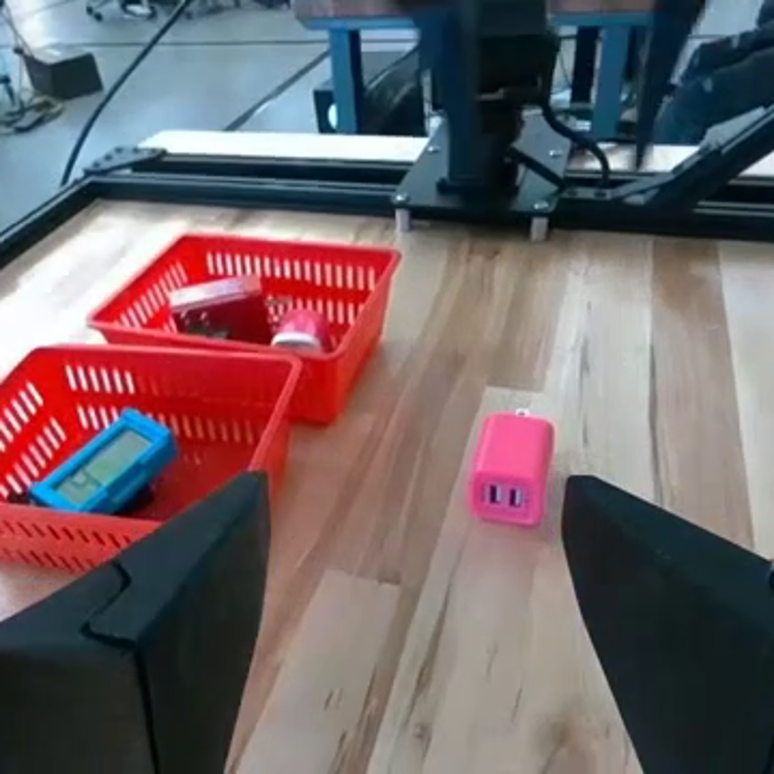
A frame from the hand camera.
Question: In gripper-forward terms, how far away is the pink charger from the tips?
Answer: Roughly 18.9 centimeters

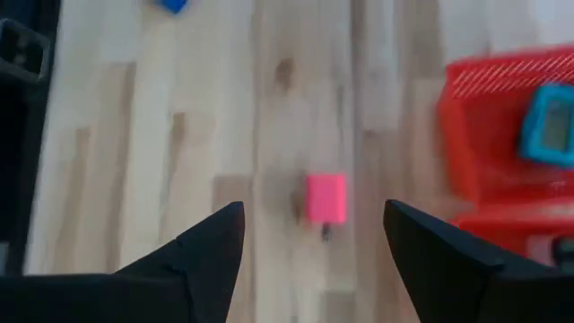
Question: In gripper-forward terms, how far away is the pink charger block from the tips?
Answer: Roughly 11.3 centimeters

